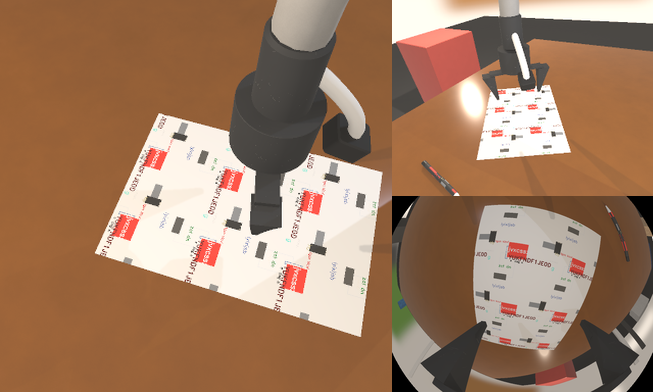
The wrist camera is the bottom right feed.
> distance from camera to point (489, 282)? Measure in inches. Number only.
5.5
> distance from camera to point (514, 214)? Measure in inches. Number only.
3.7
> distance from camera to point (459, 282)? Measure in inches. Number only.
5.5
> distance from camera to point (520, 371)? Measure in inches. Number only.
11.9
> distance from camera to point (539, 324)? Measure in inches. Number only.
6.7
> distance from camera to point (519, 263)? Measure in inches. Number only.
4.9
